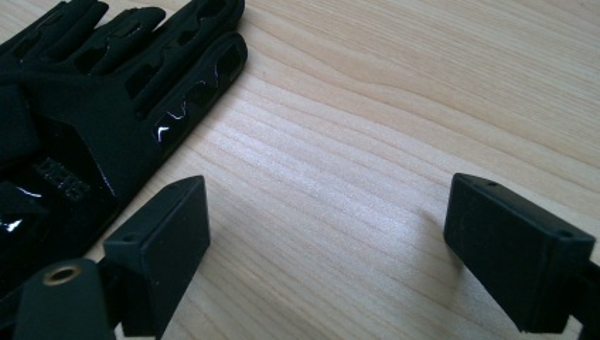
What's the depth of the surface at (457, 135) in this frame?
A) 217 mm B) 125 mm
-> B
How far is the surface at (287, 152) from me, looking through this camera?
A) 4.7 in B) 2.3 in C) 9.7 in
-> A
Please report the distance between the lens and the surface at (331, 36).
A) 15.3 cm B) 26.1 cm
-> A
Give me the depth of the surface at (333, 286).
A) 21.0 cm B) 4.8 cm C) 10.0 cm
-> C
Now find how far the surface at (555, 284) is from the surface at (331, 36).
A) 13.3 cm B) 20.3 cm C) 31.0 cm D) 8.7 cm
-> A
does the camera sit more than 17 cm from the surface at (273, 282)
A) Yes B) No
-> B
